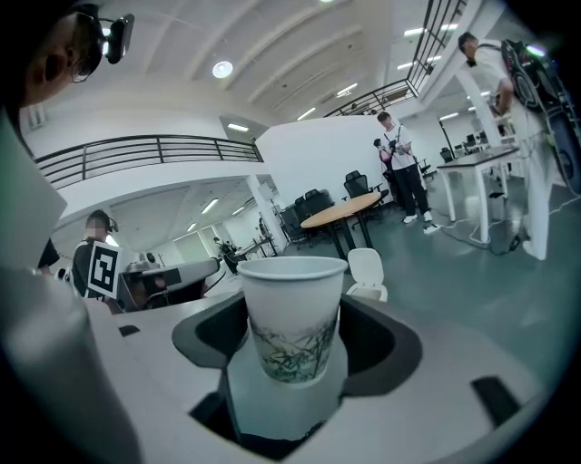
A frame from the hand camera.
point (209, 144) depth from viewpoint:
2.79 metres.
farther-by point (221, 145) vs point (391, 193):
0.51 metres.
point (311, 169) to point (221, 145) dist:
2.56 metres.
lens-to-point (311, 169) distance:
3.48 metres.
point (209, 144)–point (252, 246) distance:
2.80 metres.
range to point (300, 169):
3.64 metres.
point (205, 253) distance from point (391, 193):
8.82 metres.
